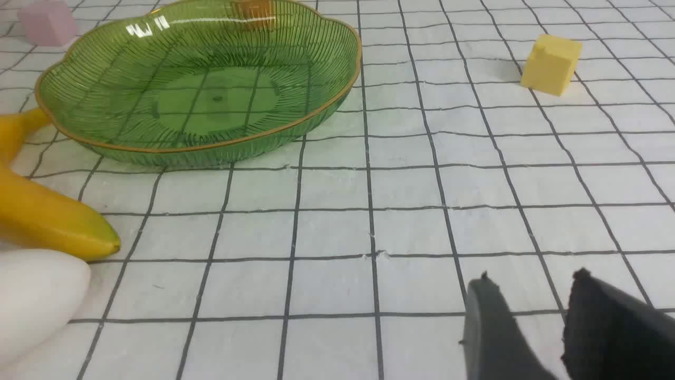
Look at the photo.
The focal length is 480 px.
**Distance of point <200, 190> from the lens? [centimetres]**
33

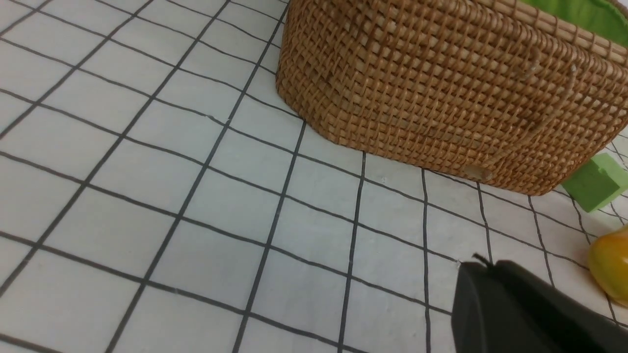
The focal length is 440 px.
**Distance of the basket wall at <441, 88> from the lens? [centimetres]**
28

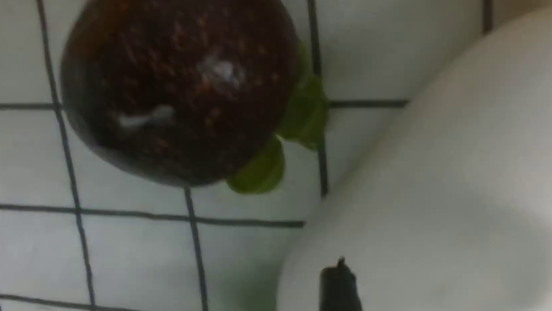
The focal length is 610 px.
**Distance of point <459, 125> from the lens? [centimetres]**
15

